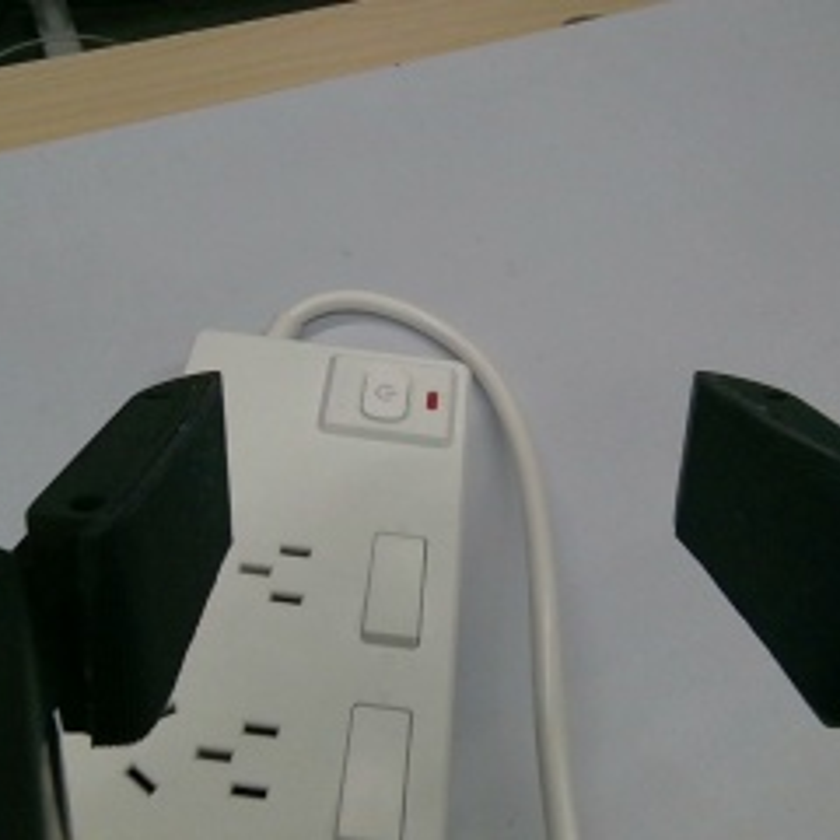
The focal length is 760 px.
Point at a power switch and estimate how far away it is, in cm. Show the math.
Pixel: (397, 565)
Edges: (388, 645), (400, 537)
Size in the image = sqrt((400 - 388)^2 + (645 - 537)^2) = 109 px
Actual size ≈ 2.8 cm
Depth = focal length * actual size / size in the image = 760 * 2.8 / 109 = 19.5 cm
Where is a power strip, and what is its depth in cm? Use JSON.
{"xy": [295, 750], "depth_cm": 16.8}
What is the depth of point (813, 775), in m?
0.196
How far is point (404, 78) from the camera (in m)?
0.362
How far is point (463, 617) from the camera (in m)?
0.214
